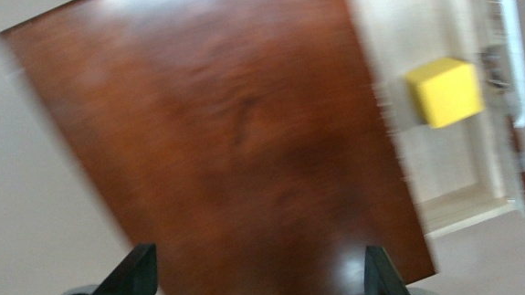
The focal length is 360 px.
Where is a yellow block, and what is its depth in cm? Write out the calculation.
Position in the image: (444, 89)
Edges: (435, 61), (458, 121)
Apparent size = sqrt((458 - 435)^2 + (121 - 61)^2) = 64 px
Physical size ≈ 6.2 cm
Distance from the camera = focal length * physical size / apparent size = 360 * 6.2 / 64 = 34.9 cm
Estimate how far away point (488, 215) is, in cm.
36.3
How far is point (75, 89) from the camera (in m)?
0.270
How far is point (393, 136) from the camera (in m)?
0.290
